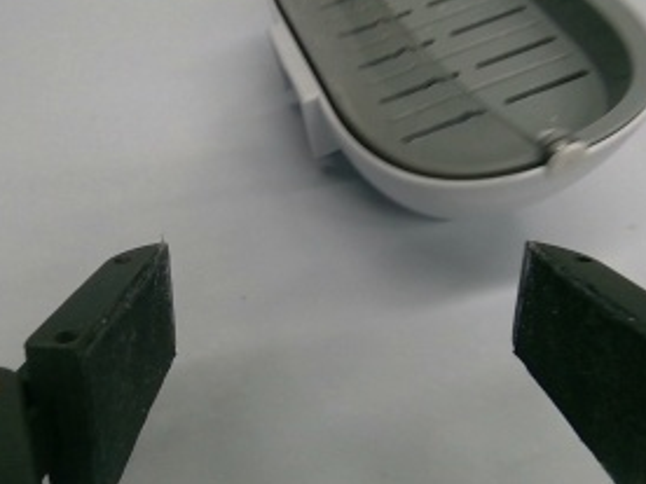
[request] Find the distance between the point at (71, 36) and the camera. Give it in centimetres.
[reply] Close to 19.4 cm.
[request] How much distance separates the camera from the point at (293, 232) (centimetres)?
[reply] That's 15.9 cm.
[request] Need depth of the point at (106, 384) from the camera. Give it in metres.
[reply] It's about 0.068 m away.
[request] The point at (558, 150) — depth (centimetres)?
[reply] Roughly 12.7 cm.
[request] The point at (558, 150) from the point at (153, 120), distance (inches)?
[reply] Looks like 5.1 in.
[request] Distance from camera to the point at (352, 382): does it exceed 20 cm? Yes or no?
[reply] No.
